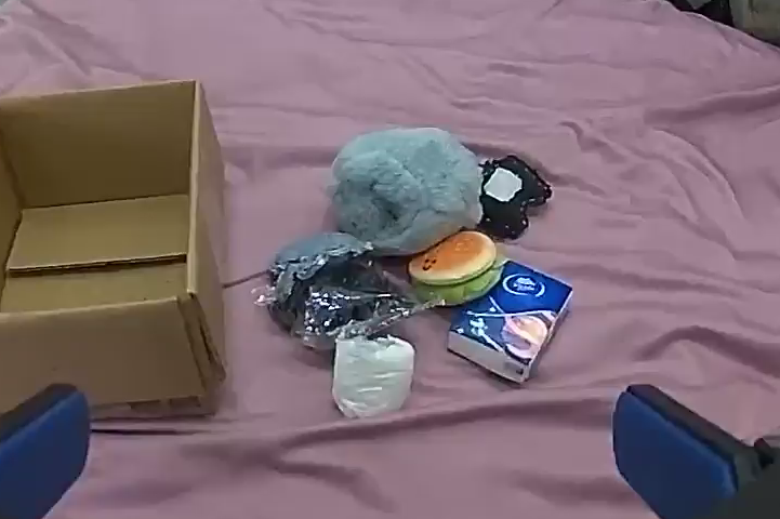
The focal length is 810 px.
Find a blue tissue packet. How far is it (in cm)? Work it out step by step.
Pixel: (511, 321)
Edges: (474, 298), (550, 340)
Size in the image = sqrt((550 - 474)^2 + (340 - 298)^2) = 87 px
True size ≈ 4.9 cm
Distance = focal length * true size / size in the image = 810 * 4.9 / 87 = 45.6 cm
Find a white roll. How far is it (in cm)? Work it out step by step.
Pixel: (370, 375)
Edges: (333, 375), (413, 379)
Size in the image = sqrt((413 - 333)^2 + (379 - 375)^2) = 80 px
True size ≈ 4.1 cm
Distance = focal length * true size / size in the image = 810 * 4.1 / 80 = 41.5 cm
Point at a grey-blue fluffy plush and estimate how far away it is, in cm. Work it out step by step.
Pixel: (402, 190)
Edges: (330, 195), (482, 189)
Size in the image = sqrt((482 - 330)^2 + (195 - 189)^2) = 152 px
True size ≈ 8.9 cm
Distance = focal length * true size / size in the image = 810 * 8.9 / 152 = 47.4 cm
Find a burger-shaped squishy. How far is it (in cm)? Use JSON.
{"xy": [453, 266], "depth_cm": 44.8}
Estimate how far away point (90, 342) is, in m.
0.358
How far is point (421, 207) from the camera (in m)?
0.449
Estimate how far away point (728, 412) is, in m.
0.415
